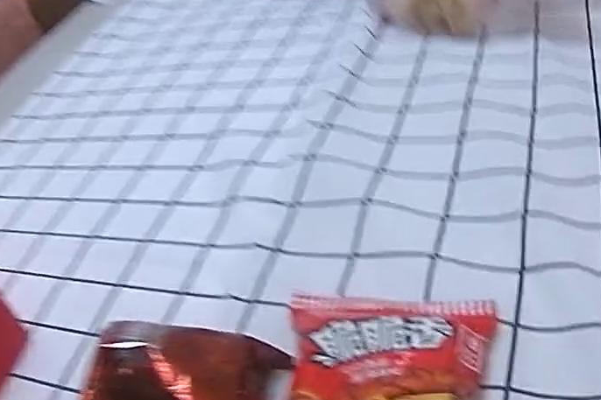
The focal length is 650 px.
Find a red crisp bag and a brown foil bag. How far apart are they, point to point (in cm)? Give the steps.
Red crisp bag: pixel (386, 378), depth ≈ 27.1 cm
Brown foil bag: pixel (196, 386), depth ≈ 25.2 cm
Gap across the image ≈ 7.6 cm
Depth gap = 27.1 − 25.2 = 1.9 cm
Distance = √(gap across the image² + depth gap²) = √(7.6² + 1.9²) = 7.8 cm
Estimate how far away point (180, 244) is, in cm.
39.5
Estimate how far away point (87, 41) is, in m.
0.67
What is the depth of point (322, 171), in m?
0.41
